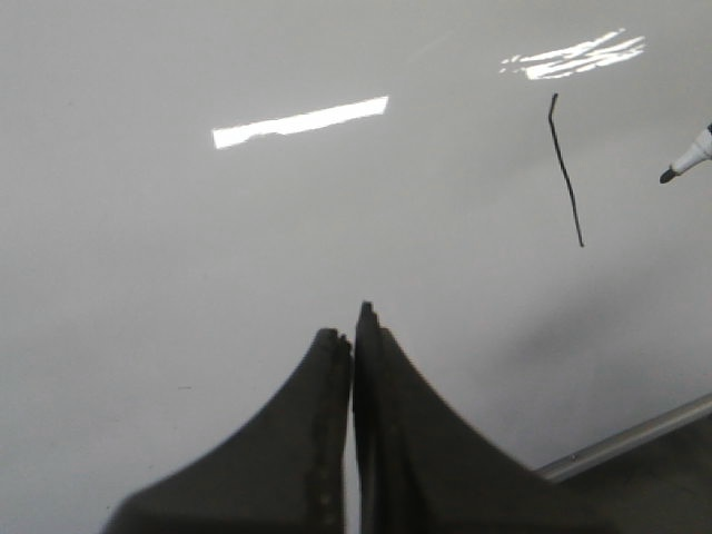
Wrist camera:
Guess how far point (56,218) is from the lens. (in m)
0.319
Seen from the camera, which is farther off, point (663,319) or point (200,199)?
point (663,319)
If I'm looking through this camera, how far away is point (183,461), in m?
0.355
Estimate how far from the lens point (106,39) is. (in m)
0.318
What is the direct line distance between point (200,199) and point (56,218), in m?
0.081
